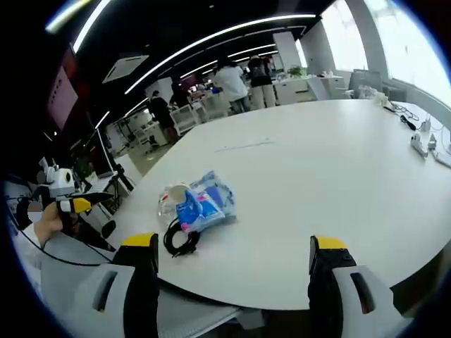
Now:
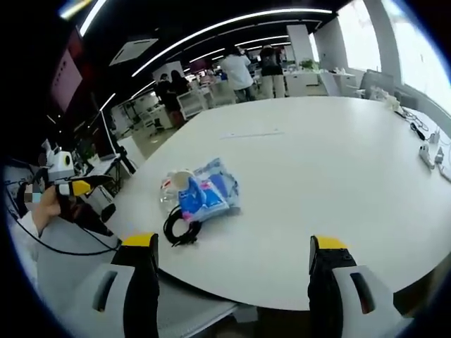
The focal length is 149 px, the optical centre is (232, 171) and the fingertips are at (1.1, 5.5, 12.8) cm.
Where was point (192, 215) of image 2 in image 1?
[190, 226]
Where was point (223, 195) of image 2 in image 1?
[218, 205]
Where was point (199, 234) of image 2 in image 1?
[197, 244]
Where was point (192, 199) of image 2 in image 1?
[190, 211]
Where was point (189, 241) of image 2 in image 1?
[189, 251]
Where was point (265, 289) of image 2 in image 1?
[264, 292]
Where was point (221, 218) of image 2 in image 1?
[218, 227]
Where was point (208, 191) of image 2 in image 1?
[205, 203]
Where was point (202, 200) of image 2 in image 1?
[199, 211]
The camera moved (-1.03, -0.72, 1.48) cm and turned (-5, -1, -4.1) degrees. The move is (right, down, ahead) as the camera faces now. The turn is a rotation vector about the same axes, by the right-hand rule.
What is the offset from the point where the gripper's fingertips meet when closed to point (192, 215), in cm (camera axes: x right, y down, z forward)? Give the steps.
Same point in image 1: (190, 226)
Lens distortion: small
With the camera's turn undone = (190, 226) rotated by (5, 1, 4.1) degrees = (191, 209)
Parallax in y = 209 - 215 = -6 px, too small to triangulate
Depth by eye: about 29.5 cm
Right of the camera: about -8.4 cm
Down from the camera: about 9.2 cm
From the fingertips = (right, down, depth) - fingertips = (-8.4, 9.2, 29.5) - (1.1, 5.5, 12.8) = (-9.5, 3.7, 16.7) cm
Is that point where the fingertips would close? no
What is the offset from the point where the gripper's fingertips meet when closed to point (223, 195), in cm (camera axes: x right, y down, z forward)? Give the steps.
Same point in image 1: (218, 205)
Lens distortion: small
With the camera's turn undone = (218, 205) rotated by (5, 1, 4.1) degrees = (219, 191)
Parallax in x = 219 - 223 = -4 px, too small to triangulate
Depth by eye: about 38.4 cm
Right of the camera: about -2.5 cm
Down from the camera: about 6.1 cm
From the fingertips = (right, down, depth) - fingertips = (-2.5, 6.1, 38.4) - (1.1, 5.5, 12.8) = (-3.6, 0.6, 25.6) cm
Is that point where the fingertips would close? no
